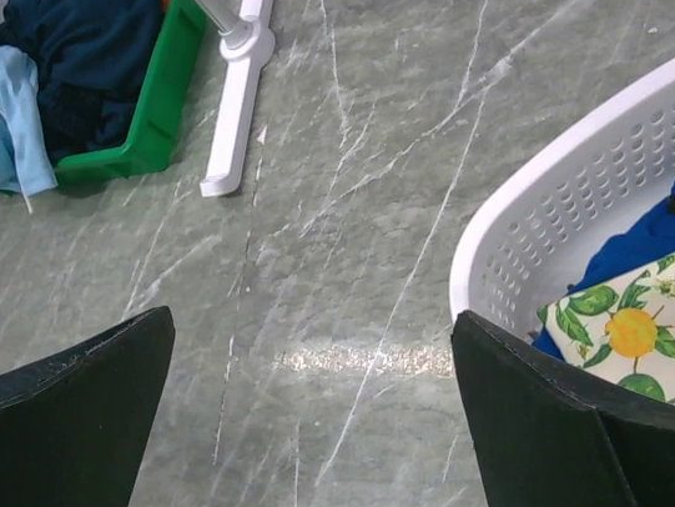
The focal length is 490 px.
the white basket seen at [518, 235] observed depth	0.283 m.
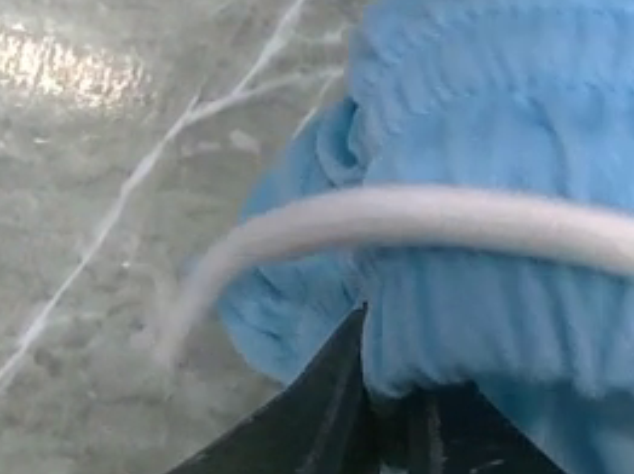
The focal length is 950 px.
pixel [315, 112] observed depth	0.276 m.
